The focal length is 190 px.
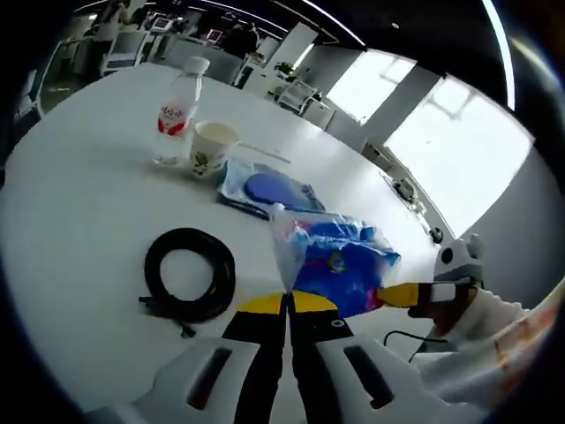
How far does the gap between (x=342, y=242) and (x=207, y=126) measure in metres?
0.253

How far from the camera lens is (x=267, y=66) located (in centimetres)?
399.1

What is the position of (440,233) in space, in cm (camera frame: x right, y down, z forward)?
(121.8, 18.6, 112.5)

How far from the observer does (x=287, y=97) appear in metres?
2.810

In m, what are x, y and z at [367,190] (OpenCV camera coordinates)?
(0.343, -0.086, 0.754)

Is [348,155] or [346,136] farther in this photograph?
[346,136]

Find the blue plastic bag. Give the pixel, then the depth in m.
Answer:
(339,256), 0.148 m

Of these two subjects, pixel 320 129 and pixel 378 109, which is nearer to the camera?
pixel 320 129

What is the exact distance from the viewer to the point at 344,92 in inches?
131.10

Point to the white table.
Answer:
(80,230)

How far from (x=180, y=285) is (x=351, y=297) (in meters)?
0.175

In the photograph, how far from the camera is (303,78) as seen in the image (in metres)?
4.633

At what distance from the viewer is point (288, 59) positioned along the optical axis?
393.9 cm

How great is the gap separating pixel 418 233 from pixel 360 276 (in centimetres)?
101.4

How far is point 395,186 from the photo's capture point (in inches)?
52.43

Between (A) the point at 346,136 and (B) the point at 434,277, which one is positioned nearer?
(B) the point at 434,277

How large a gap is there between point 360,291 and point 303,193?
0.277 m

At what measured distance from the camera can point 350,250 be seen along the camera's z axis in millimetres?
150

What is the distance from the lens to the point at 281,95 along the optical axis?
2.774 m
